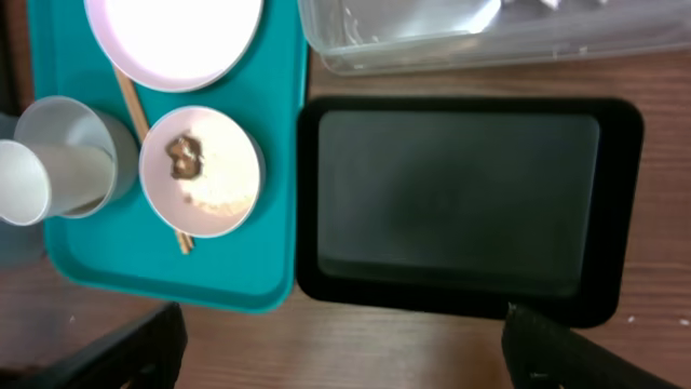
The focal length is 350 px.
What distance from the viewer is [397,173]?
0.33m

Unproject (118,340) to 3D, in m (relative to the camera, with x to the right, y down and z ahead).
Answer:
(-0.045, 0.030, 0.069)

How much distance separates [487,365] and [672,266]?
0.608ft

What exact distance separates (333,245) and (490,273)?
15.4 cm

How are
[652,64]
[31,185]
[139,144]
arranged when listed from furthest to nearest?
[139,144]
[31,185]
[652,64]

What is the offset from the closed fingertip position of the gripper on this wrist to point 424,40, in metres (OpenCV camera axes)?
(0.058, -0.143, 0.152)

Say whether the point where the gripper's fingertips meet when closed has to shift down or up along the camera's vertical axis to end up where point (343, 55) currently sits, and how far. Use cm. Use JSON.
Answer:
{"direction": "up", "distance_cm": 14.7}

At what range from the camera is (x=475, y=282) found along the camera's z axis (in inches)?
13.22

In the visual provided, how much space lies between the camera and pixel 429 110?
1.051 feet

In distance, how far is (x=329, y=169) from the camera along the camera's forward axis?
344 millimetres

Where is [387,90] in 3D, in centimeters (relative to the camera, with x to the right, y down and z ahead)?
(4.2, -9.6, 32.6)

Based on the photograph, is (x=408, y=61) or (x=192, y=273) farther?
(x=192, y=273)

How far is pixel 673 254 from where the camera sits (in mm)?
303

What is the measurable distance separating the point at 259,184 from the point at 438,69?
19.2 cm

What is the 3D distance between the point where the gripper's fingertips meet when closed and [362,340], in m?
0.30

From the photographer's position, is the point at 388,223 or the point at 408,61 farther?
the point at 388,223

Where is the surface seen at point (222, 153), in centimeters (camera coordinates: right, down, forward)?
(-11.9, -3.9, 34.9)

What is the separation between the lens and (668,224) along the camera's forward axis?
0.984 ft

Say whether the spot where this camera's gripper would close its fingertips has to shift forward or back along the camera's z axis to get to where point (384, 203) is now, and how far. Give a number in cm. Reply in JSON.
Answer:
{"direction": "forward", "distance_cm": 24.5}

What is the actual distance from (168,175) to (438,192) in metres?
0.26

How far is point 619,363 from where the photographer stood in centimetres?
6.2

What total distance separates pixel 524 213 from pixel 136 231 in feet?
1.34

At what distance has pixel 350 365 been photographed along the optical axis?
1.232ft

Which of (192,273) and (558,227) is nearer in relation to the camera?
(558,227)

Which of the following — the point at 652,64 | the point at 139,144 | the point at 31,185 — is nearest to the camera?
the point at 652,64

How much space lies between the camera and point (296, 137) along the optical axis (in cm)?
31.1

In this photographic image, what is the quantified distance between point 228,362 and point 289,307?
4.23 inches
